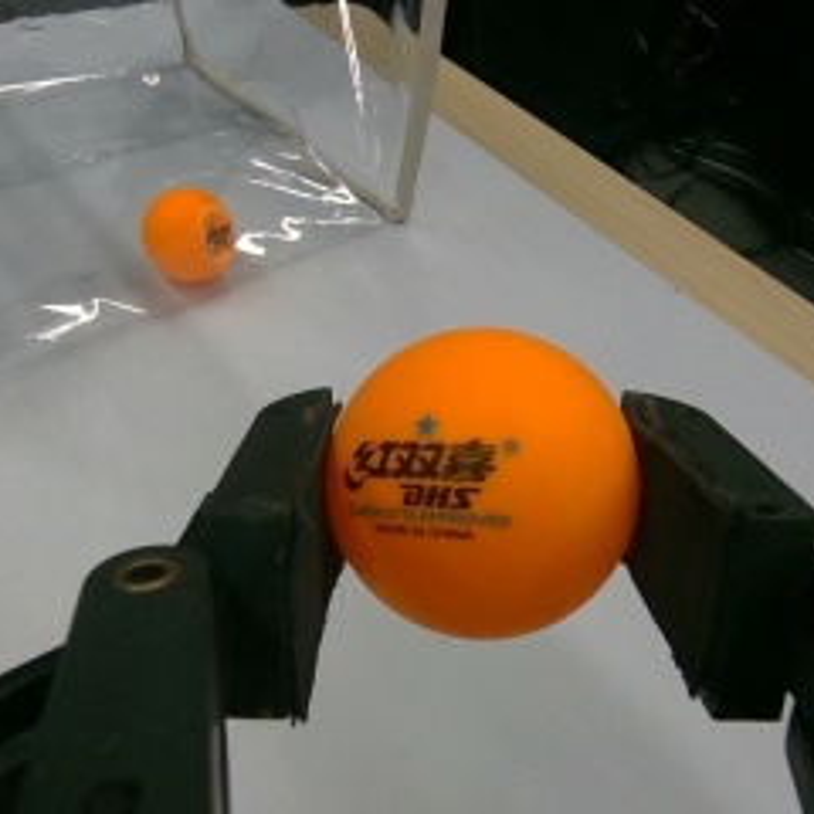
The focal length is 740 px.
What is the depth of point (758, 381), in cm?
35.7
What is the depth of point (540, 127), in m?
0.53
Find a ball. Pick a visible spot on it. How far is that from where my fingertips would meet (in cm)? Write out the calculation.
Where the fingertips would meet: at (474, 448), depth ~ 11.2 cm
Ball: at (191, 239), depth ~ 31.3 cm
Ahead = object depth - fingertip depth = 31.3 - 11.2 = 20.1 cm
Right of the fingertips ~ -10.4 cm
Down from the fingertips ~ -7.7 cm
Distance = sqrt(ahead**2 + right**2 + down**2) = sqrt(20.1**2 + (-10.4)**2 + (-7.7)**2) = 23.9 cm
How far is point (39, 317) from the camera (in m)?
0.31
